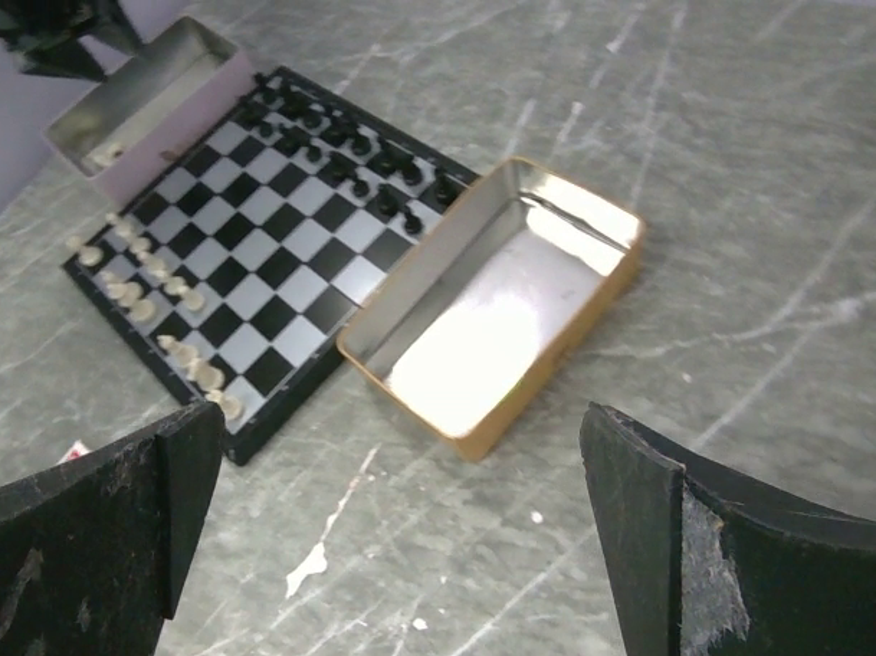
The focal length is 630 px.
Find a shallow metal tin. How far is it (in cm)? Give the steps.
Position in the image: (491, 301)
Endpoints: (403, 405), (583, 190)
Apparent span = √((583 − 403)² + (405 − 190)²) = 280 px
Real span ≈ 19.3 cm
Distance = focal length × real span ÷ apparent span = 630 × 19.3 ÷ 280 = 43.4 cm
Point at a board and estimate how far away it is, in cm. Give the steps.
Position in the image: (262, 226)
Endpoints: (148, 369), (392, 126)
Apparent span = √((392 − 148)² + (369 − 126)²) = 344 px
Real span ≈ 28.1 cm
Distance = focal length × real span ÷ apparent span = 630 × 28.1 ÷ 344 = 51.5 cm
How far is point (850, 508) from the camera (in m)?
0.343
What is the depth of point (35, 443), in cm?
50.1
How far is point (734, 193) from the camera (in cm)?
44.6
